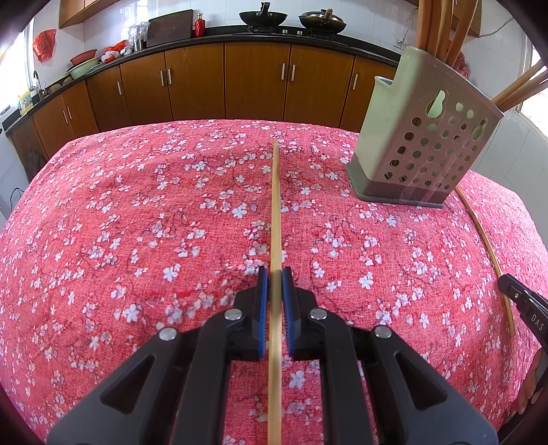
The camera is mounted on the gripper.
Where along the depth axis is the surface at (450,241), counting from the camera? 159mm
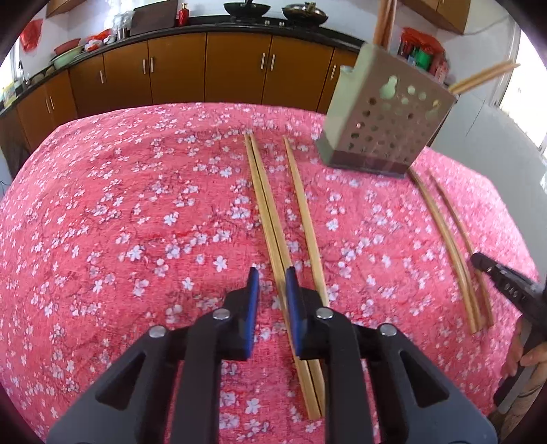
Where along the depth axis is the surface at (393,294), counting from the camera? 140mm
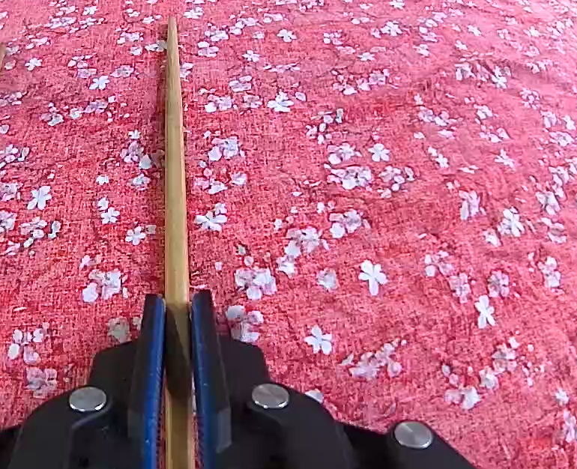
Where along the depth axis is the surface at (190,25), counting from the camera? 227mm
